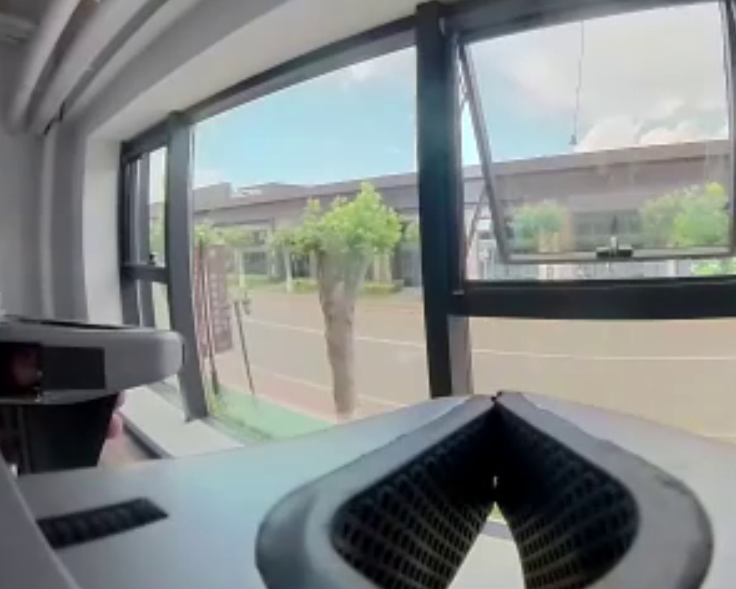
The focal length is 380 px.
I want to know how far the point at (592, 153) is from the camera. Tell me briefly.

It's roughly 0.91 metres from the lens.

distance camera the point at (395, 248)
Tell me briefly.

1.30 metres from the camera.

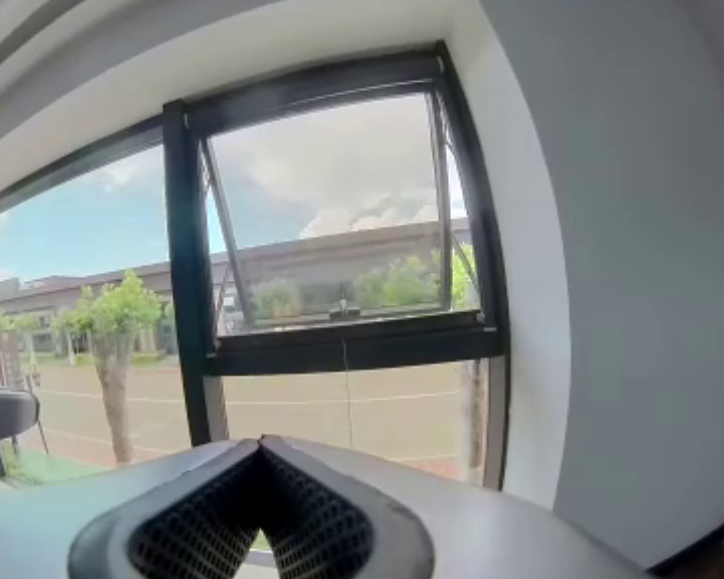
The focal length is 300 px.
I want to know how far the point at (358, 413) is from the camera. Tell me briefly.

It's roughly 0.96 metres from the lens.

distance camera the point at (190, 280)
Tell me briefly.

0.79 metres from the camera.

